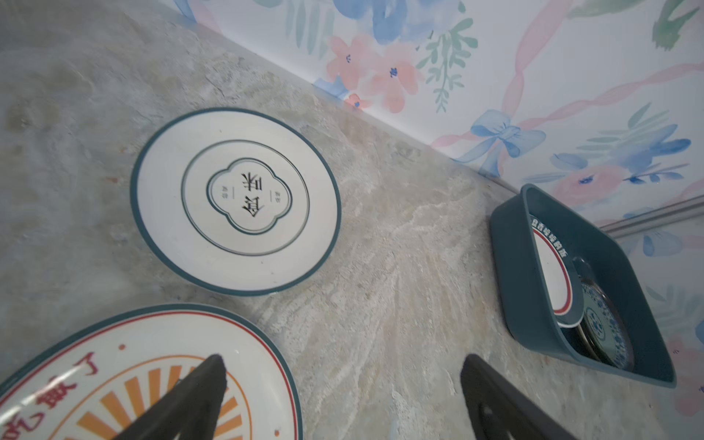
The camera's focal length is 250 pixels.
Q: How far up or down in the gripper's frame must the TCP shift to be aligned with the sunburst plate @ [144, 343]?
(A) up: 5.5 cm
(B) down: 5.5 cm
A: (B)
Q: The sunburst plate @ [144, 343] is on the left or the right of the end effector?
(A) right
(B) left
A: (B)
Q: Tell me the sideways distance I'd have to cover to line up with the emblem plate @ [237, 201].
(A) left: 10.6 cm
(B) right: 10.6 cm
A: (A)
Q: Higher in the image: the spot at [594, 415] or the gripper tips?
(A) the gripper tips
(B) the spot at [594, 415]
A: (A)
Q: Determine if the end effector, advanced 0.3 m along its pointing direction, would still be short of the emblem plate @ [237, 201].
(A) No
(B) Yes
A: (A)
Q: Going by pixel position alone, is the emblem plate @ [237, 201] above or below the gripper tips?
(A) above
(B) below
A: (A)
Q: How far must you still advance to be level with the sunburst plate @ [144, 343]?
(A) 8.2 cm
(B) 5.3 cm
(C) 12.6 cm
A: (B)
